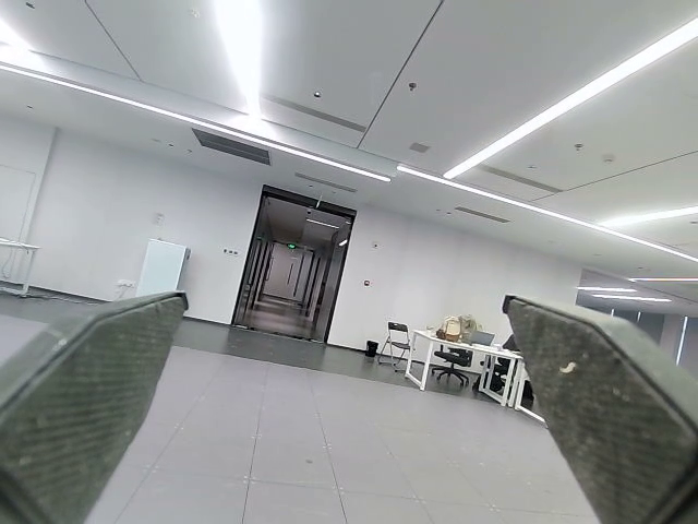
camera depth of the point at (85, 484) (centimeters) = 5.8
distance the point at (136, 357) to the point at (569, 369) (centimeters) = 9.3
distant one of the point at (596, 459), the point at (528, 348) = point at (528, 348)
viewer distance to the point at (563, 374) (centimeters) = 7.0
3D distance between the point at (120, 389) and the point at (528, 348) (centimeters) = 9.4
depth reading for the point at (136, 357) (centimeters) = 7.4
the point at (569, 369) camera distance (centimeters) = 6.8
distance from the point at (563, 374) to the point at (596, 459) (centimeters) = 1.6
